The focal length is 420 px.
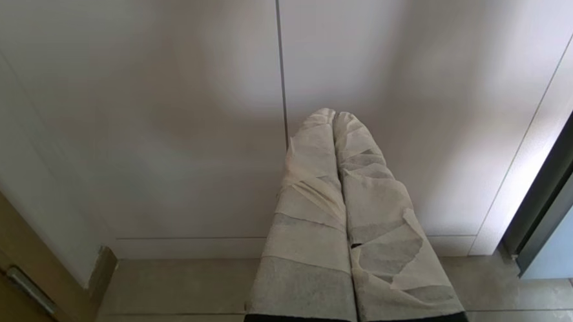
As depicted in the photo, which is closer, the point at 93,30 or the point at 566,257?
the point at 93,30

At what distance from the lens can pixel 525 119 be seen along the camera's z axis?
2.521 ft

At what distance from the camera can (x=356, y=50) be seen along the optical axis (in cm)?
66.5

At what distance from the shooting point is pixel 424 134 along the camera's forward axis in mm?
798

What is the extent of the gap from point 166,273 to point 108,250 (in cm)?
15.9

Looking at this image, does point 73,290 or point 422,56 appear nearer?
point 422,56

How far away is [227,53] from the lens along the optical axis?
0.670 metres

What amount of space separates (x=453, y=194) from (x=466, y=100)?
0.271 metres

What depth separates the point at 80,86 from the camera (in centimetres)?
71.6

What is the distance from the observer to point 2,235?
28.02 inches

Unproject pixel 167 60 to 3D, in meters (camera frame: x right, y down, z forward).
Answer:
(-0.191, -0.162, 0.678)

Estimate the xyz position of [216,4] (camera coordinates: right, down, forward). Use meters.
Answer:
(-0.101, -0.226, 0.607)

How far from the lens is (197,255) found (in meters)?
1.133

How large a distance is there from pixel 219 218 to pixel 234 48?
47.3 centimetres

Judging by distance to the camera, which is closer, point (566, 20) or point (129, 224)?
point (566, 20)

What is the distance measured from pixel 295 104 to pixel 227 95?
4.73 inches

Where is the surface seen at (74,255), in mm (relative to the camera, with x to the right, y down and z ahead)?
(-470, 209, 952)

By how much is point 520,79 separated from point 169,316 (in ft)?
3.024

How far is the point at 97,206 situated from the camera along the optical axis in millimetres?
968

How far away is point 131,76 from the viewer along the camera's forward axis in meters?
0.701

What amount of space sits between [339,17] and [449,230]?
65.3cm
